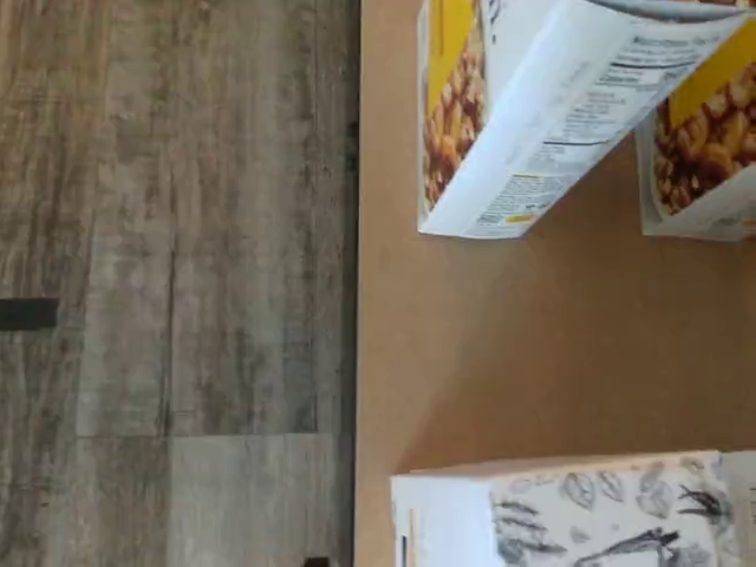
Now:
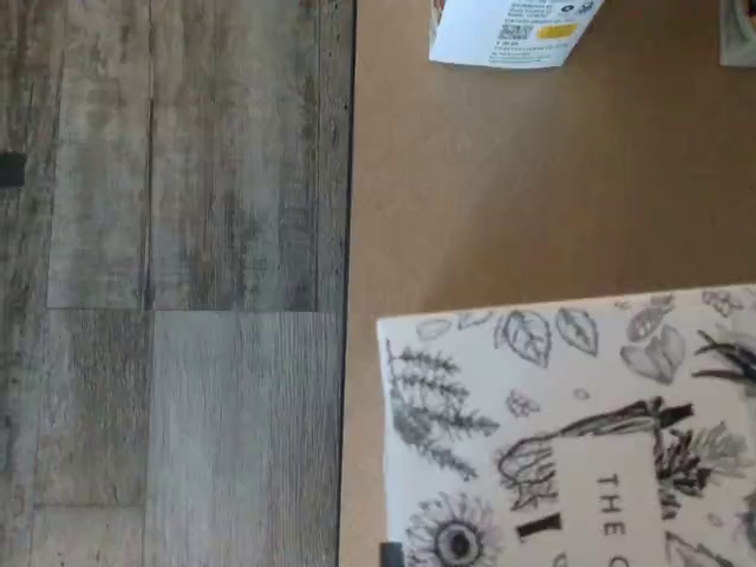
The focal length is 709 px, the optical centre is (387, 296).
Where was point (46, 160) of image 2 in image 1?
[77, 304]
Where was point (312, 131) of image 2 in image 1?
[311, 277]
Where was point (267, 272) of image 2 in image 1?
[273, 399]
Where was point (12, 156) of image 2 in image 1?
[45, 301]
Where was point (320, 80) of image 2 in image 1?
[317, 235]
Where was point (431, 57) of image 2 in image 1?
[421, 230]
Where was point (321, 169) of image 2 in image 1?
[319, 309]
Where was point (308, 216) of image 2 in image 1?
[308, 349]
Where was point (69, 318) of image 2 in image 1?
[95, 446]
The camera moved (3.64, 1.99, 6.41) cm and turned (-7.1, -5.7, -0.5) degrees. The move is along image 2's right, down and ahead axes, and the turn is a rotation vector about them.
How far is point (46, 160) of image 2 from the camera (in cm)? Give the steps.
Match in image 1: (77, 304)
Lens distortion: small
Without the rotation = (77, 304) rotated by (7.1, 5.7, 0.5) degrees = (156, 215)
Parallax in x = 156 - 46 = 110 px
Pixels from centre = 156 - 387 = -231 px
Depth = (focal length * move right - pixels from centre * move ahead) / parallax = (709 * 3.64 - (-231) * 6.41) / 110 = (2580.76 - (-1480.71)) / 110 = 4061.47 / 110 = 36.9 cm
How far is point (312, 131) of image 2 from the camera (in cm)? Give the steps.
Match in image 1: (311, 277)
Lens distortion: small
Without the rotation = (311, 277) rotated by (7.1, 5.7, 0.5) degrees = (382, 188)
Parallax in x = 382 - 312 = 70 px
Pixels from centre = 382 - 387 = -5 px
Depth = (focal length * move right - pixels from centre * move ahead) / parallax = (709 * 3.64 - (-5) * 6.41) / 70 = (2580.76 - (-32.05)) / 70 = 2612.81 / 70 = 37.3 cm
